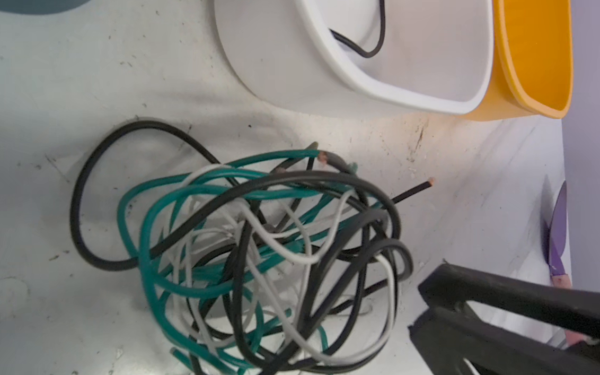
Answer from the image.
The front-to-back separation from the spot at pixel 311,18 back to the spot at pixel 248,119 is sixty-one millimetres.
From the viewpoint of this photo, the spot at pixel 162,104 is one hundred fifty-one millimetres away.
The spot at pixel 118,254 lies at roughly one hundred thirty-two millimetres from the camera.
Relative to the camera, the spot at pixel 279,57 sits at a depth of one hundred forty-six millimetres.
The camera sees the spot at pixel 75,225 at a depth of one hundred twenty millimetres.
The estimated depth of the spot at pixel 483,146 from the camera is three hundred ninety-five millimetres.
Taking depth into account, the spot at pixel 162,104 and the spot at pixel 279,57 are fifty-three millimetres apart.
